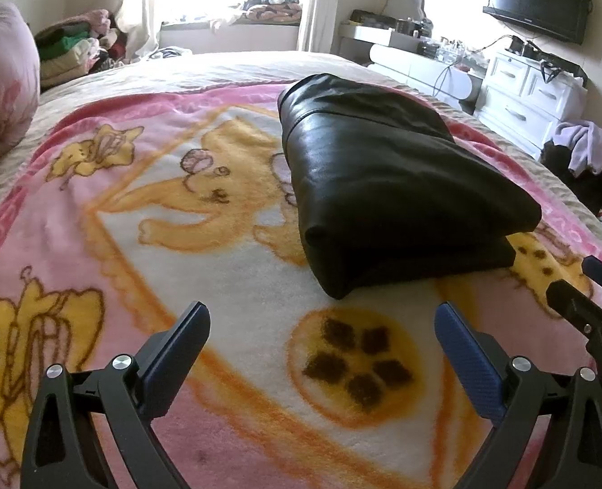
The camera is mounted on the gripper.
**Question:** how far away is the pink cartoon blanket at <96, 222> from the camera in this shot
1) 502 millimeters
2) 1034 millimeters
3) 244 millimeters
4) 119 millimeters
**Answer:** 3)

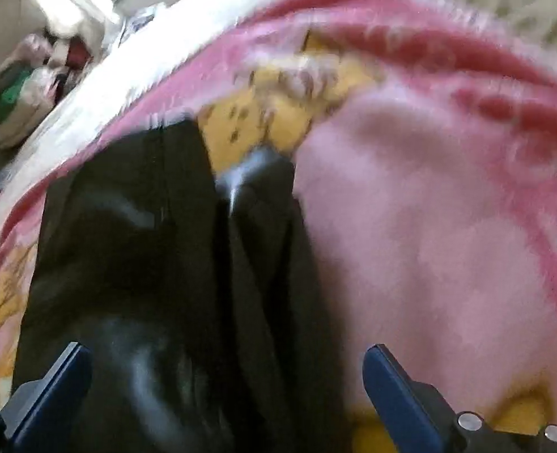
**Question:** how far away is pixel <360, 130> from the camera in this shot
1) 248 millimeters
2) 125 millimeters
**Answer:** 1)

